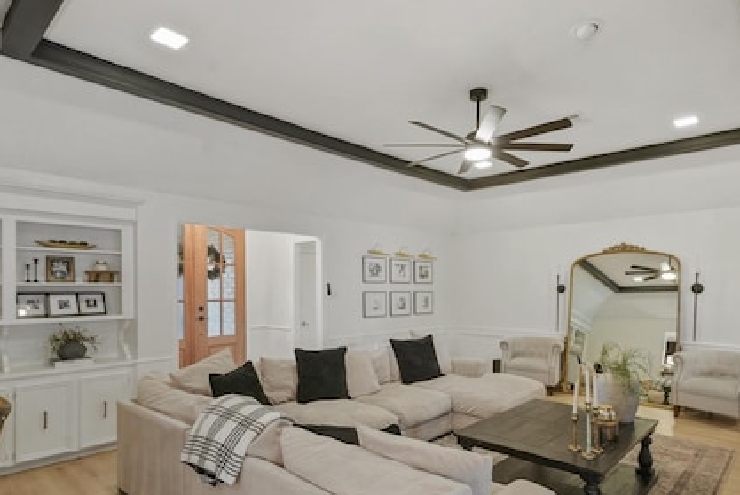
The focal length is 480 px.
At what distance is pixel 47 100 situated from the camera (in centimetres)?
353

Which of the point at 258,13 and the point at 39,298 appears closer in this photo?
the point at 258,13

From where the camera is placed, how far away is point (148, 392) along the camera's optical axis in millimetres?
3124

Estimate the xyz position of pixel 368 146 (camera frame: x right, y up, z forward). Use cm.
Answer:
(0, 98, 492)

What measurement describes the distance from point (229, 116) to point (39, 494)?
3.04m

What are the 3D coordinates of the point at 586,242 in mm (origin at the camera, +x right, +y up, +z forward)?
(2958, 50, 6447)

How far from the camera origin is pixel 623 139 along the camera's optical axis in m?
4.60

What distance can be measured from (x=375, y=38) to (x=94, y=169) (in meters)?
2.76

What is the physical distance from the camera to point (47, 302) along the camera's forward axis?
4344 millimetres

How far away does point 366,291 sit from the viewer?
265 inches

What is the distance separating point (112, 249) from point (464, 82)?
3.53 meters

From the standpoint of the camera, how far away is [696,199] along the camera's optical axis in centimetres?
542

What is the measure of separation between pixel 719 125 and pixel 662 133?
436 millimetres

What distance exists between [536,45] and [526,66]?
0.27 m

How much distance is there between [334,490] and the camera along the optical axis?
69.2 inches

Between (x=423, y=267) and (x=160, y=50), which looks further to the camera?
(x=423, y=267)

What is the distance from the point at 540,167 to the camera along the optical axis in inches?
222

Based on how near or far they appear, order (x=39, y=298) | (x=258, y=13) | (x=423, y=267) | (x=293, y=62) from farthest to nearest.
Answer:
(x=423, y=267)
(x=39, y=298)
(x=293, y=62)
(x=258, y=13)

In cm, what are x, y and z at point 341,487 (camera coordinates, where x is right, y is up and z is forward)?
(-10, -90, 174)

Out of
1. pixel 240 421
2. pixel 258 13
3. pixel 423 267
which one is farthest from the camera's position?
pixel 423 267

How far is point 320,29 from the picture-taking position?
2.79 meters

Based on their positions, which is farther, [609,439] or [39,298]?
[39,298]

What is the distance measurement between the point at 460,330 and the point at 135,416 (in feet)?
18.4
